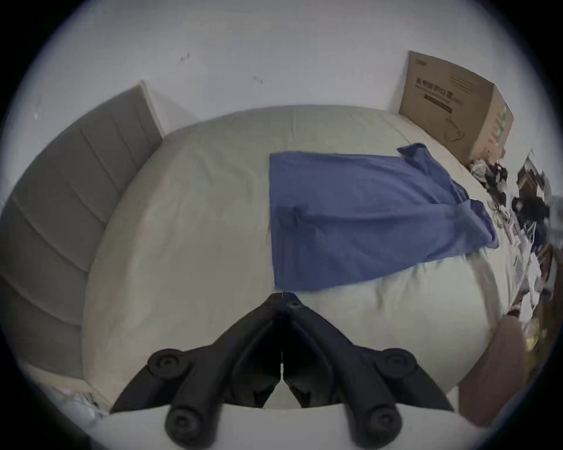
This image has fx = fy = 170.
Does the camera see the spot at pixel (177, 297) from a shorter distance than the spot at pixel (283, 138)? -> yep
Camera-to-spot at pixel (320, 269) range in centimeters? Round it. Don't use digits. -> twenty-four centimetres
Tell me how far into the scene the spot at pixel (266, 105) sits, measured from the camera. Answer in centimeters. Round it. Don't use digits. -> seventy-four centimetres
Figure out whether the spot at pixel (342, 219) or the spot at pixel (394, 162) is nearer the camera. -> the spot at pixel (342, 219)
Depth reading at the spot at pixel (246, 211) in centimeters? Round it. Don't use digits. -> thirty-two centimetres
